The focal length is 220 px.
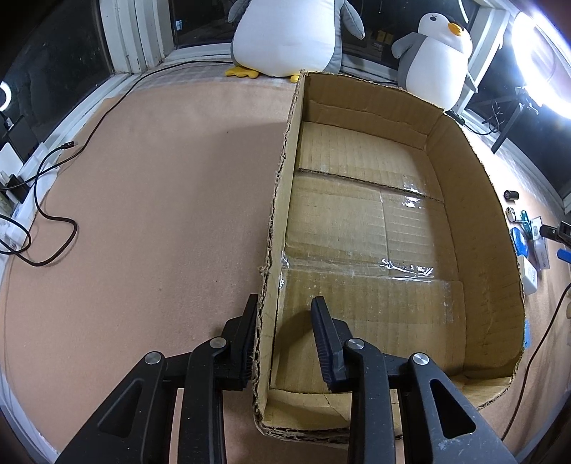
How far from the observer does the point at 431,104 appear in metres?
0.161

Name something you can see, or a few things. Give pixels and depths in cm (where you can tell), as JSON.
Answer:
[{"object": "empty cardboard box", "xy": [475, 221], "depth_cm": 13.7}, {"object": "black cable", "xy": [55, 217]}]

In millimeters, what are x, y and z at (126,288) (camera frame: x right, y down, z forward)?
(-119, 33, 129)

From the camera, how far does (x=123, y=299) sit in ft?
0.409

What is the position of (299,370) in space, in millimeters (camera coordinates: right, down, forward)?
(8, 75, 114)

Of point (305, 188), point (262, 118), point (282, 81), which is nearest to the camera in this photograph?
point (305, 188)

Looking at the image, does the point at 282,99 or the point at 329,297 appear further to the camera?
the point at 282,99

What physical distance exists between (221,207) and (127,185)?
0.108 metres

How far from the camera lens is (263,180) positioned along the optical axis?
0.175 m

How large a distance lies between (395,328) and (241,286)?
0.352 feet

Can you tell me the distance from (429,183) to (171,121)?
0.986ft

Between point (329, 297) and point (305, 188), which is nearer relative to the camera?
point (329, 297)

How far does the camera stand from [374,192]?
17.5cm

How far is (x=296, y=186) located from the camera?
0.172 m

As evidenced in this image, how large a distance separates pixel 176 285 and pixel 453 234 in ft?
0.778

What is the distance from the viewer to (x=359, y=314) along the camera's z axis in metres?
0.130

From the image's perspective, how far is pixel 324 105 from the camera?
0.195 m

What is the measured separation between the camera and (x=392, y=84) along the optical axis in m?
0.320
